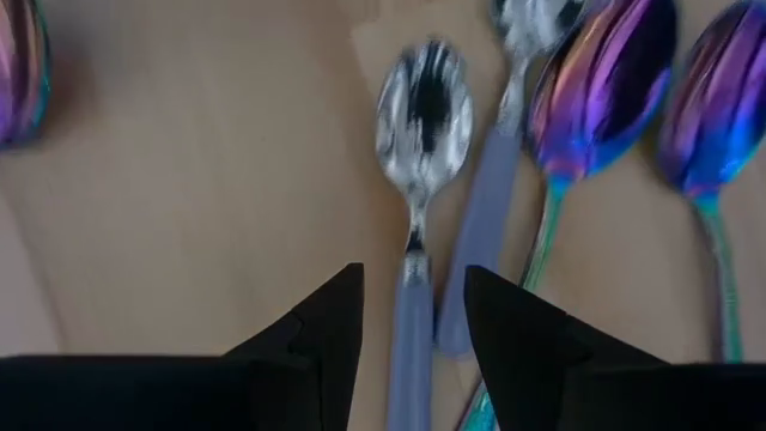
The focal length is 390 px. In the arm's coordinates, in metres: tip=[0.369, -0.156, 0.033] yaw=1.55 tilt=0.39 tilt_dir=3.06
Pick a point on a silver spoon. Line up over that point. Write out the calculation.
Silver spoon: pixel (421, 108)
Going straight down, the gripper lands at: (411, 275)
Gap right in the image ≈ 0.003 m
Gap up in the image ≈ 0.057 m
Image right, in the arm's axes = (cos(yaw), sin(yaw)) = (cos(1.55), sin(1.55)) = (0.021, 1.000)
Image up, in the arm's axes = (-sin(yaw), cos(yaw)) = (-1.000, 0.021)
Move = gap right · image right + gap up · image up = 0.003 · (0.021, 1.000) + 0.057 · (-1.000, 0.021) = (-0.057, 0.004) m
Goal = tip + move = (0.369, -0.156) + (-0.057, 0.004) = (0.312, -0.152) m
Distance to move = √((-0.057)² + 0.004²) = 0.057 m
Lined up to begin with (within 0.02 m)? 0.057 ≥ 0.02, so no
